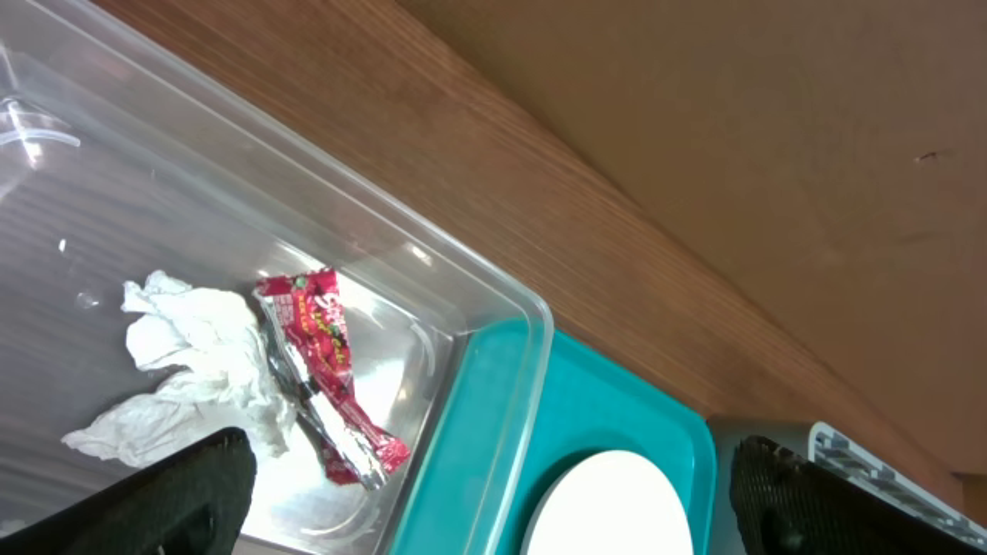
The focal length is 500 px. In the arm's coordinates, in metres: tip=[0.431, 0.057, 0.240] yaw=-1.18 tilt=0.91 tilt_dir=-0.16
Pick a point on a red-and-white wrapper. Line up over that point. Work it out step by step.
Red-and-white wrapper: at (324, 370)
Spot straight below the gripper: (263, 431)
Gap right in the picture: about 0.024 m
Gap up in the picture: about 0.034 m
Picture right, in the arm's axes = (cos(yaw), sin(yaw)) = (cos(-1.18), sin(-1.18)) = (0.381, -0.925)
Picture up, in the arm's axes = (-sin(yaw), cos(yaw)) = (0.925, 0.381)
Move = gap right * picture right + gap up * picture up = 0.024 * (0.381, -0.925) + 0.034 * (0.925, 0.381) = (0.041, -0.009) m
Target = tip + move = (0.431, 0.057) + (0.041, -0.009) = (0.472, 0.048) m
Distance to move = sqrt(0.041^2 + (-0.009)^2) = 0.042 m
Already lined up (within 0.02 m)? 0.042 >= 0.02, so no
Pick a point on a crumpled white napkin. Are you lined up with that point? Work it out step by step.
Crumpled white napkin: at (193, 363)
Spot straight below the gripper: (263, 431)
Gap right in the picture: about -0.040 m
Gap up in the picture: about 0.035 m
Picture right, in the arm's axes = (cos(yaw), sin(yaw)) = (cos(-1.18), sin(-1.18)) = (0.381, -0.925)
Picture up, in the arm's axes = (-sin(yaw), cos(yaw)) = (0.925, 0.381)
Move = gap right * picture right + gap up * picture up = -0.040 * (0.381, -0.925) + 0.035 * (0.925, 0.381) = (0.017, 0.050) m
Target = tip + move = (0.431, 0.057) + (0.017, 0.050) = (0.448, 0.107) m
Distance to move = sqrt(0.017^2 + 0.050^2) = 0.053 m
Lined up (within 0.02 m)? 0.053 >= 0.02, so no
